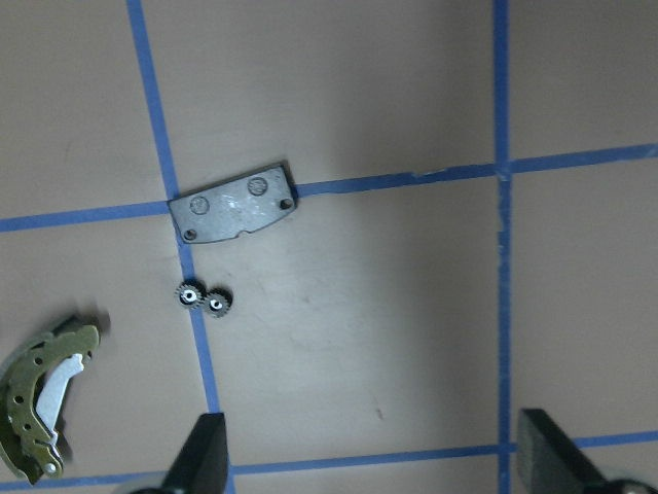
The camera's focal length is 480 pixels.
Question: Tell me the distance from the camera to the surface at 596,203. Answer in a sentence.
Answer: I'd estimate 34.9 centimeters.

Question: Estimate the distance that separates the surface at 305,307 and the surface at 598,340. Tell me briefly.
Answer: About 23.4 centimeters, straight-line.

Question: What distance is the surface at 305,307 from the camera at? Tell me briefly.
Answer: About 37.7 centimeters.

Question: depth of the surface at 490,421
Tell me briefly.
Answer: Somewhere near 40.1 centimeters.

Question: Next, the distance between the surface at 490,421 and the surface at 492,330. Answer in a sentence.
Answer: It's about 8.3 centimeters.

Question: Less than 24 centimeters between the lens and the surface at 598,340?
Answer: Nope

